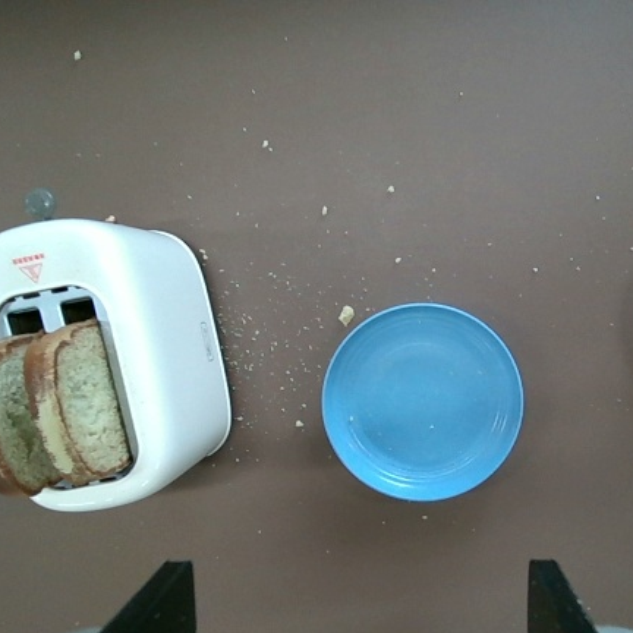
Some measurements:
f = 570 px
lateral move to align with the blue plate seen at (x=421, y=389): right: 3.2 cm
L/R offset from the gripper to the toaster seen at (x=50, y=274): left: 24.5 cm
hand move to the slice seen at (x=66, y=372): left: 20.8 cm; up: 3.4 cm; forward: 20.8 cm
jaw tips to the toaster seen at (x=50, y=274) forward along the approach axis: 25.7 cm
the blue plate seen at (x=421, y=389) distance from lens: 57.8 cm
